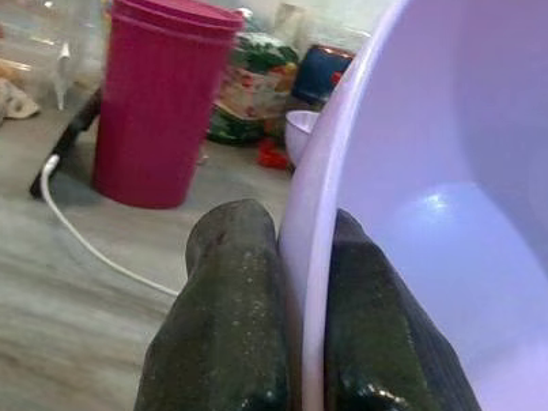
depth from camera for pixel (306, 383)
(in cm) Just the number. 6.3
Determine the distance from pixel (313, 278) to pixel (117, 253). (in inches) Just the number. 12.4
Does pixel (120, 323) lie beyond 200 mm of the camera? Yes.
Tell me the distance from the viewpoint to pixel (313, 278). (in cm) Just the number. 6.6
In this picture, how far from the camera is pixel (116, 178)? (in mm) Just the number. 425
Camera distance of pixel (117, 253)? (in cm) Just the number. 36.0
